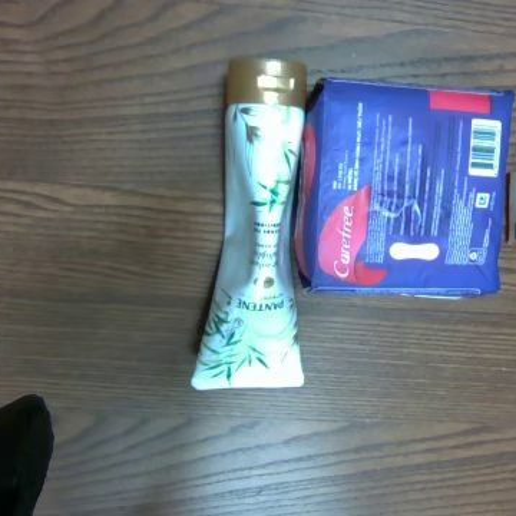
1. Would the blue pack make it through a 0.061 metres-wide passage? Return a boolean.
False
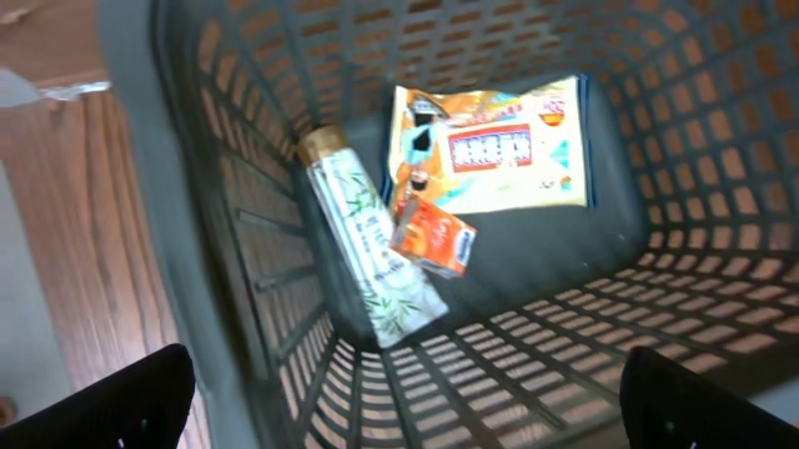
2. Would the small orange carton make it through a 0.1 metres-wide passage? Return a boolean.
True
